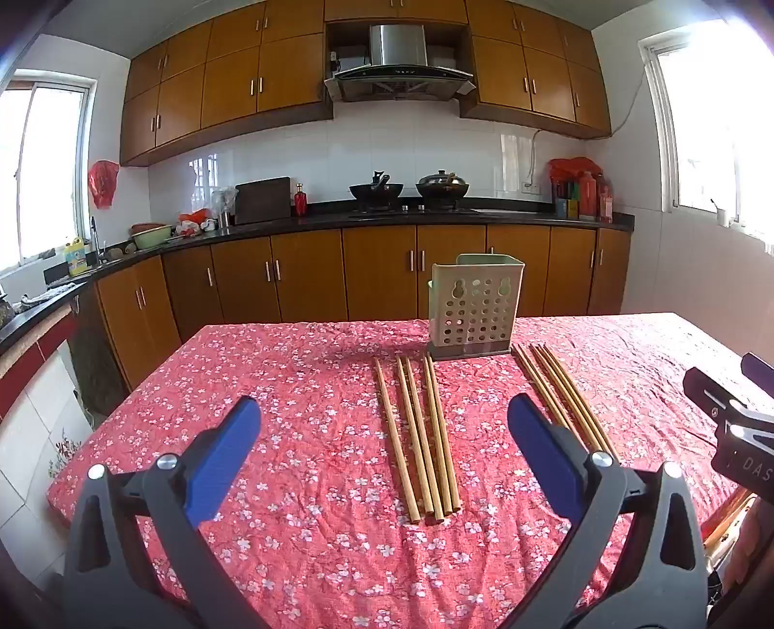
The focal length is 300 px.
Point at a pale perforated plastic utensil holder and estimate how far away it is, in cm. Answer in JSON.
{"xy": [474, 293], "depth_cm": 39.6}
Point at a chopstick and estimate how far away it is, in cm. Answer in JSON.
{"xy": [380, 376], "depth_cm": 39.2}
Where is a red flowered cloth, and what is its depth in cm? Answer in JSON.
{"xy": [313, 533], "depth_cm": 18.4}
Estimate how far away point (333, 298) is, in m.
1.590
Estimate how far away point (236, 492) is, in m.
0.213
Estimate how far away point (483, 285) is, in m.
0.392
